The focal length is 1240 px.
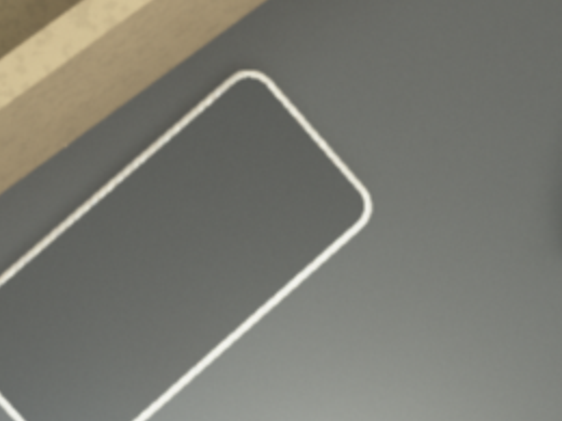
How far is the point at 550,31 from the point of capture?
1.477 ft

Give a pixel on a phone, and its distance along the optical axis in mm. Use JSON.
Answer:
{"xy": [161, 270], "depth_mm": 422}

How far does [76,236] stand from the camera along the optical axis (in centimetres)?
42.0

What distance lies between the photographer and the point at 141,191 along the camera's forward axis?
0.42m

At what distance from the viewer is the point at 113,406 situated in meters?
0.42

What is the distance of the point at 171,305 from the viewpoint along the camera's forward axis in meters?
0.42
